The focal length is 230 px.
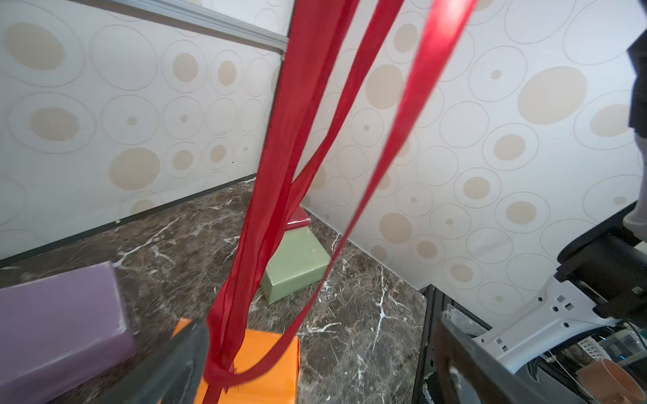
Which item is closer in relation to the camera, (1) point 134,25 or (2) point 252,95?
(1) point 134,25

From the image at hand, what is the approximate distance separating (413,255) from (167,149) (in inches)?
30.14

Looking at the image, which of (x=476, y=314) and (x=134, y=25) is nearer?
(x=134, y=25)

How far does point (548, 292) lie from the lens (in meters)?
0.309

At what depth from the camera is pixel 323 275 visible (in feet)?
1.900

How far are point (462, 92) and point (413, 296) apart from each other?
1.729ft

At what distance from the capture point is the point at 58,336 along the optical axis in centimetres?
28.7

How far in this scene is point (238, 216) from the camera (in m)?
0.669

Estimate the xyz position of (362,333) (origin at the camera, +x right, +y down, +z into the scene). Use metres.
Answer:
(0.097, 0.283, 0.520)

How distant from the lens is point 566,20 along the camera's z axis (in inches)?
17.02

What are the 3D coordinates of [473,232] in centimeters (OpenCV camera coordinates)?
(42.7, 7.9, 62.9)

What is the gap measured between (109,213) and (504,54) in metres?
0.954

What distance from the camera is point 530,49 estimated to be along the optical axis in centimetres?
46.8

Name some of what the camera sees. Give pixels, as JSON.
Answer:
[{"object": "ribbon", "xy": [272, 174]}]

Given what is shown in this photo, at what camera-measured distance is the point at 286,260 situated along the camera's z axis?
1.713 ft

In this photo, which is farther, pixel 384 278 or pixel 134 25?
pixel 384 278

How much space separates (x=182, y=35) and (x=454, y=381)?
642 millimetres

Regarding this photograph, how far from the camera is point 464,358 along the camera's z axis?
0.246 feet
